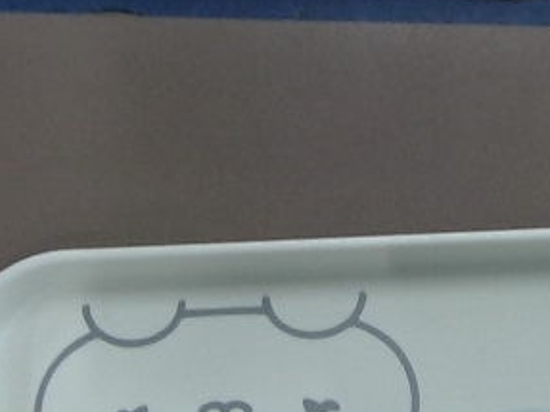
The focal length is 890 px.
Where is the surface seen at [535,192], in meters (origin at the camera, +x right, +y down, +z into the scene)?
(0.073, -0.004, 0.243)

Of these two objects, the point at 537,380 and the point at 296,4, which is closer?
the point at 537,380

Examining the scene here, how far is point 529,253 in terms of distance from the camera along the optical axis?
0.238 m

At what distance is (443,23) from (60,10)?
0.114 meters

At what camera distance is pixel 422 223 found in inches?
9.64

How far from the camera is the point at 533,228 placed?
240 millimetres

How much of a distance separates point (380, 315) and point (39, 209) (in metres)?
0.101

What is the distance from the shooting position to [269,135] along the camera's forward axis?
25.4 centimetres

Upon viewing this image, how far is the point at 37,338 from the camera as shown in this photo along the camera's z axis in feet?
0.818

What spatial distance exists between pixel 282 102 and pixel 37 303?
3.45 inches

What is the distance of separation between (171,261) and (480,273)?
8.4 centimetres

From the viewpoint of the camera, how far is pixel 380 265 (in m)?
0.242

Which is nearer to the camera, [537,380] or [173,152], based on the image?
[537,380]

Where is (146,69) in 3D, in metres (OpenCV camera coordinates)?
(-0.038, -0.040, 0.261)

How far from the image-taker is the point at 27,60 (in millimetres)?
266

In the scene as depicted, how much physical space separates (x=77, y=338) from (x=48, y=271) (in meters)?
0.020

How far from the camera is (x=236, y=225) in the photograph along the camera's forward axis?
0.251 meters

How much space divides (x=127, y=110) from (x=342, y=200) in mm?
68

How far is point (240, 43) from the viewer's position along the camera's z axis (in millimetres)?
259

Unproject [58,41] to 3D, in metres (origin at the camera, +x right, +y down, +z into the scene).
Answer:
(-0.064, -0.049, 0.266)
